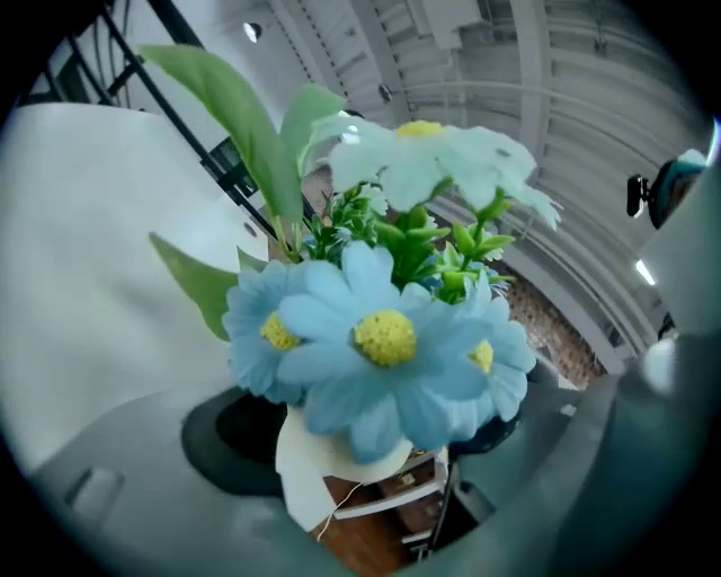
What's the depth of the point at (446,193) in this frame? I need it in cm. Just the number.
227

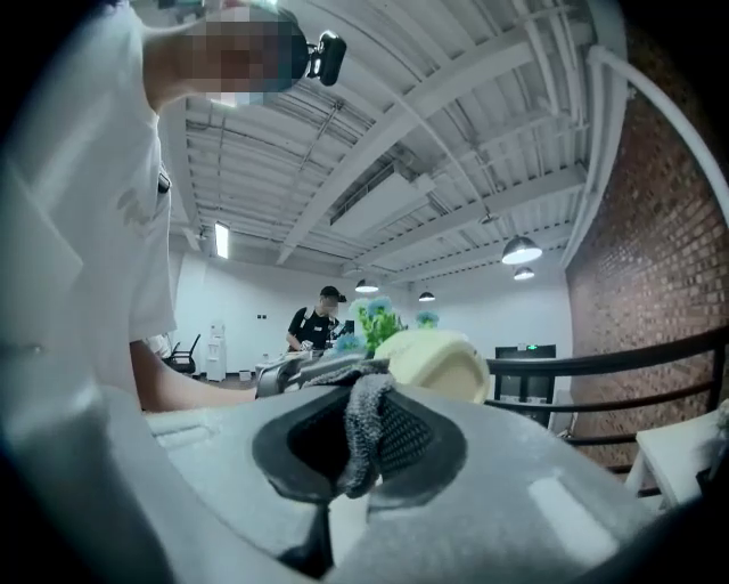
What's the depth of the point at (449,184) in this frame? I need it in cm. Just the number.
200

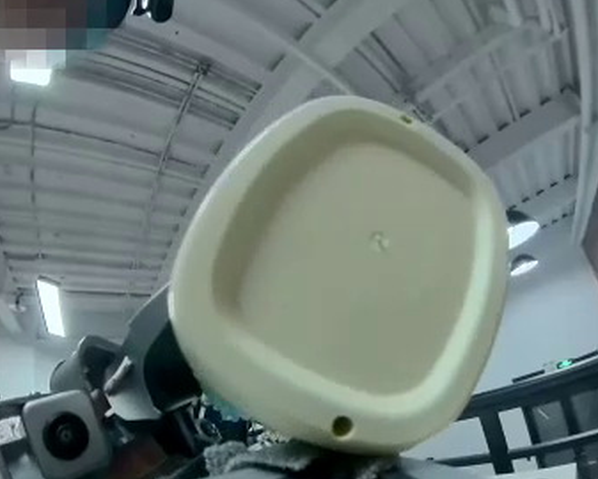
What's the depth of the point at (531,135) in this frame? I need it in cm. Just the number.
200

